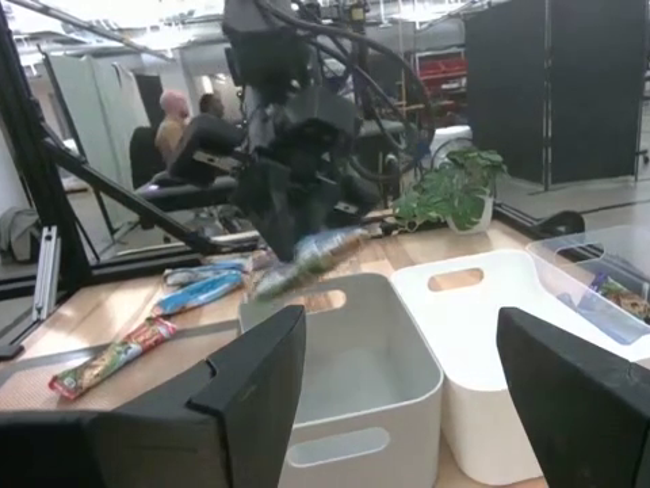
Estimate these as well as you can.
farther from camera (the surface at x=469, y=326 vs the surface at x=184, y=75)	The surface at x=184, y=75
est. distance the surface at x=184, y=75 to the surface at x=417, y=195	328.3 cm
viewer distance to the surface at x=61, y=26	341.1 cm
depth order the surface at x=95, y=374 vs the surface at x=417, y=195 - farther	The surface at x=417, y=195
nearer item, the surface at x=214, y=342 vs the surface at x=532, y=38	The surface at x=214, y=342
